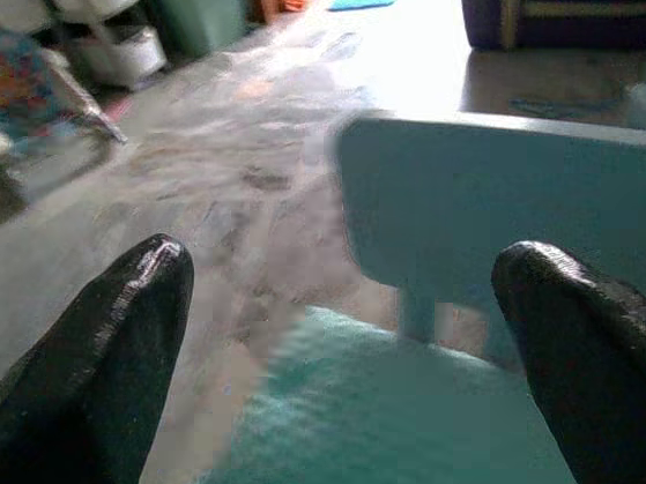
Input: What's the depth of the spot at (446, 364) in this frame?
(A) 0.88 metres (B) 0.46 metres
Output: (B) 0.46 metres
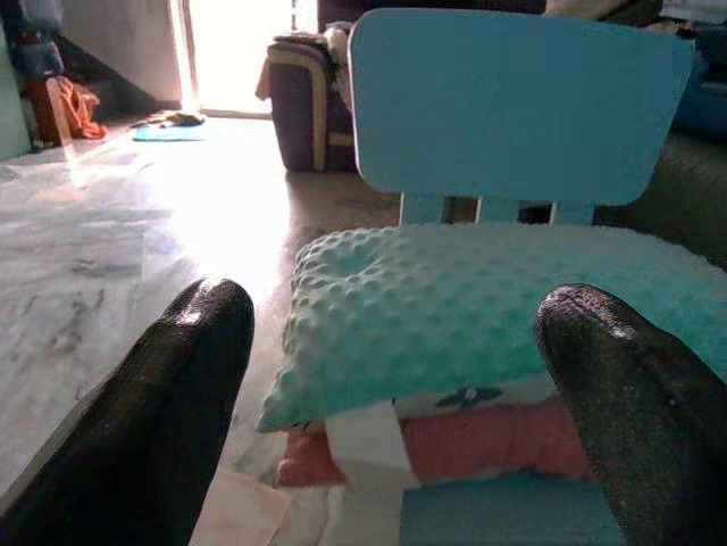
Input: What's the depth of the spot at (415, 41) in this frame?
(A) 0.89 metres (B) 0.48 metres (C) 3.01 metres (D) 1.64 metres
Output: (B) 0.48 metres
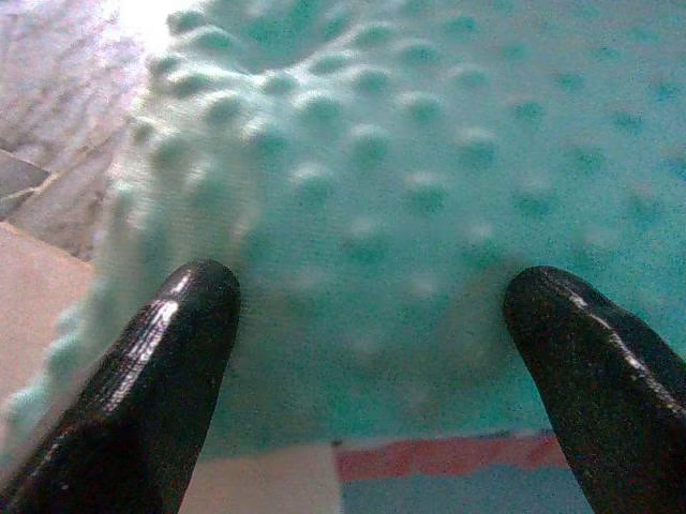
Input: What's the depth of the spot at (21, 25) in this frame?
(A) 0.84 metres (B) 1.66 metres (C) 0.43 metres (D) 3.27 metres
Output: (A) 0.84 metres
